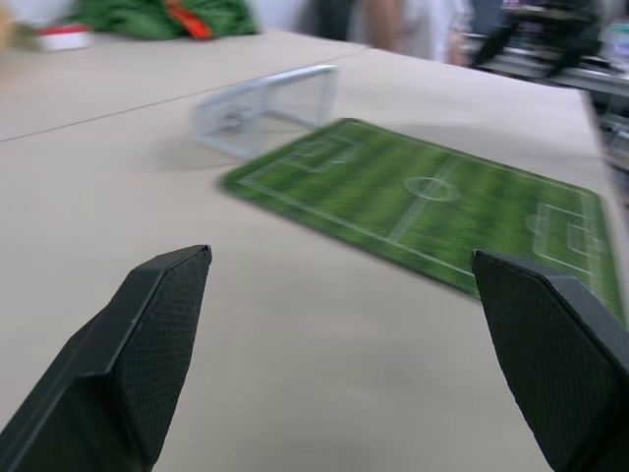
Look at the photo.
**Question:** How far into the scene is the point at column 420, row 251, counting from the camera? Roughly is fine.
**Answer:** 0.21 meters.

**Question:** Point to the mat.
**Answer:** column 432, row 197

